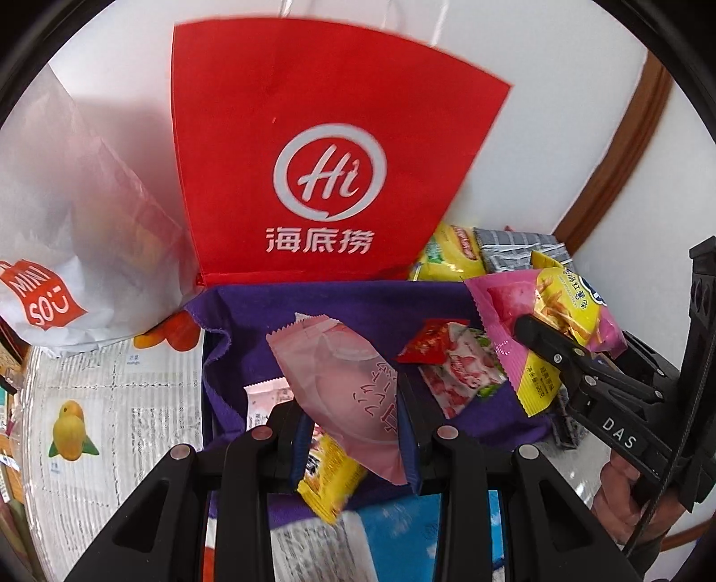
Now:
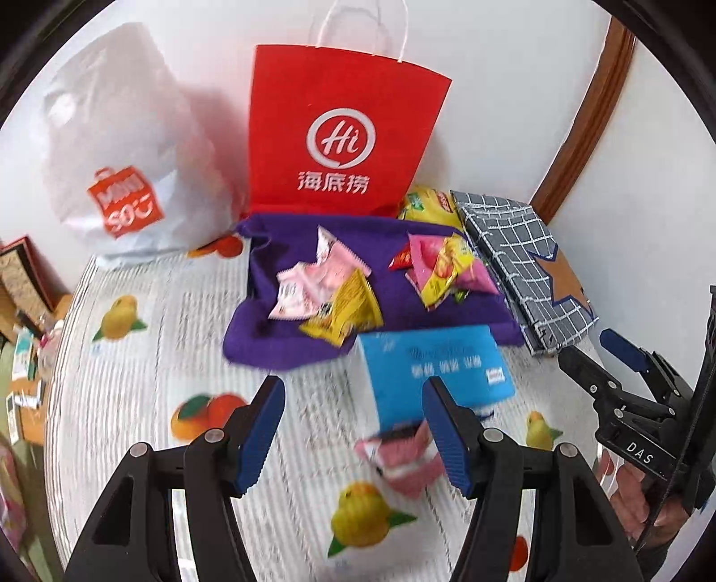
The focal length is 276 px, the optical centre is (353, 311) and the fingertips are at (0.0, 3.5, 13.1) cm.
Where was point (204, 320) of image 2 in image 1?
[160, 450]
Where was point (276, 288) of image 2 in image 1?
[243, 414]
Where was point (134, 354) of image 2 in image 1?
[92, 482]
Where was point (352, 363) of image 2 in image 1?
[351, 537]
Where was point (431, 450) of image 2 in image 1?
out of view
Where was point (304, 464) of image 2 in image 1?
out of view
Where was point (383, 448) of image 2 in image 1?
out of view
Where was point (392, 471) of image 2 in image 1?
out of view
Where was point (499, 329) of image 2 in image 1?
[529, 436]
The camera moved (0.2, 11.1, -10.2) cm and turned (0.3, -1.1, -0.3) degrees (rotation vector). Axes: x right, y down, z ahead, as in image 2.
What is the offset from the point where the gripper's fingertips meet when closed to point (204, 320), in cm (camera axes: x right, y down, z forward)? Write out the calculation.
Same point in image 1: (160, 450)
Lens distortion: too large to triangulate
Depth ≈ 27.7 cm
Right of the camera ≈ -16.7 cm
Down from the camera ≈ 1.1 cm
Offset = (right, down, depth) - fingertips = (-16.7, 1.1, 27.7) - (0.0, 3.5, 13.1) = (-16.7, -2.4, 14.6) cm
Between the fingers? no
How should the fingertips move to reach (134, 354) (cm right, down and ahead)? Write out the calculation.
Same point in image 1: (92, 482)
Lens distortion: too large to triangulate
Depth ≈ 22.9 cm
Right of the camera ≈ -24.1 cm
Down from the camera ≈ 4.7 cm
Offset = (right, down, depth) - fingertips = (-24.1, 4.7, 22.9) - (0.0, 3.5, 13.1) = (-24.1, 1.2, 9.8) cm
Between the fingers? no
